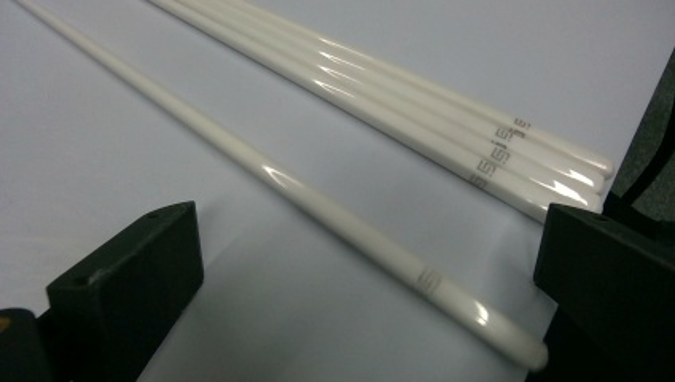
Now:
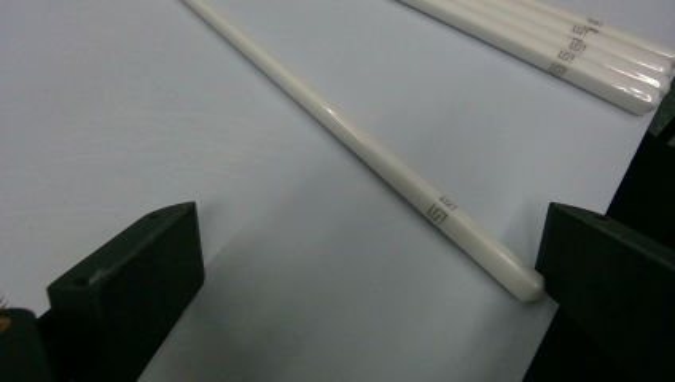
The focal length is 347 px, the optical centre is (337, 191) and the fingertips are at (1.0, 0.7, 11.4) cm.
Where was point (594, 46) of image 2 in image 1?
[519, 154]
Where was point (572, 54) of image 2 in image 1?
[493, 165]
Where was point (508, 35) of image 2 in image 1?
[425, 140]
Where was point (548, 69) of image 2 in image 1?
[469, 179]
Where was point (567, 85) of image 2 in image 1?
[491, 197]
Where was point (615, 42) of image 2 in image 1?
[542, 149]
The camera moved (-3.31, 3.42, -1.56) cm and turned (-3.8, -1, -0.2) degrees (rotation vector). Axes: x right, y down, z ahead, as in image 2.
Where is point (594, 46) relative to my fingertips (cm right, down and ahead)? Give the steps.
In image 1: (519, 154)
Lens distortion: small
Without the rotation = (519, 154) rotated by (3.8, 1, 0.2) degrees = (529, 131)
Shift in y = 131 − 46 = 85 px
Pixels from centre = 131 − 191 = -60 px
Depth = (focal length × move down − pixels from centre × move ahead) / shift = (347 × 3.42 − (-60) × (-1.56)) / 85 = (1186.74 − 93.6) / 85 = 1093.14 / 85 = 12.9 cm
Right of the camera = (x − centre x) × depth / focal length = (594 − 337) × 12.9 / 347 = 9.6 cm
Down from the camera = (y − centre y) × depth / focal length = (46 − 191) × 12.9 / 347 = -5.4 cm
From the fingertips = (right, down, depth) − fingertips = (9.6, -5.4, 12.9) − (1.0, 0.7, 11.4) = (8.6, -6.1, 1.5) cm
If I closed now, would that point be between the fingertips? no
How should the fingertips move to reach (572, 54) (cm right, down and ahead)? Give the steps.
In image 1: (493, 165)
Lens distortion: small
Without the rotation = (493, 165) rotated by (3.8, 1, 0.2) degrees = (502, 142)
Shift in y = 142 − 54 = 88 px
Pixels from centre = 142 − 191 = -49 px
Depth = (focal length × move down − pixels from centre × move ahead) / shift = (347 × 3.42 − (-49) × (-1.56)) / 88 = (1186.74 − 76.44) / 88 = 1110.3 / 88 = 12.6 cm
Right of the camera = (x − centre x) × depth / focal length = (572 − 337) × 12.6 / 347 = 8.5 cm
Down from the camera = (y − centre y) × depth / focal length = (54 − 191) × 12.6 / 347 = -5.0 cm
From the fingertips = (right, down, depth) − fingertips = (8.5, -5.0, 12.6) − (1.0, 0.7, 11.4) = (7.5, -5.7, 1.2) cm
If I closed now, would that point be between the fingertips? no
